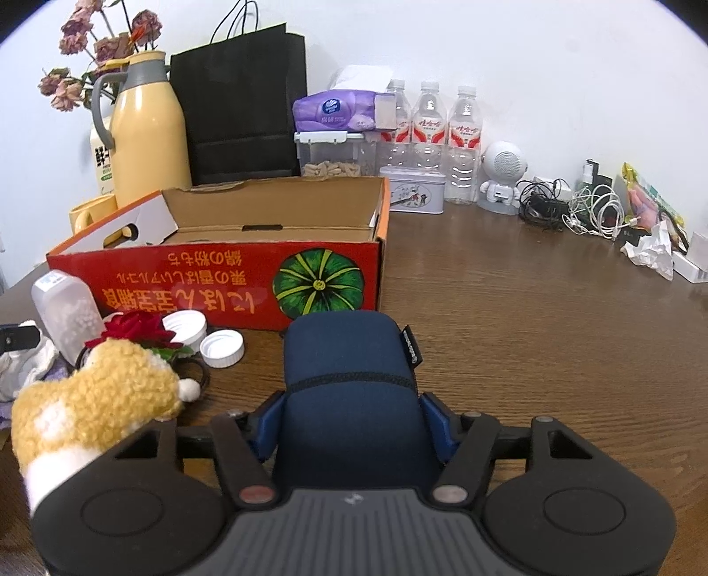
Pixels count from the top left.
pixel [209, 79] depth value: 42.3 cm
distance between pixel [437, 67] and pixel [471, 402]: 58.1 cm
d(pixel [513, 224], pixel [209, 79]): 58.4 cm
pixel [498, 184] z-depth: 52.5 cm
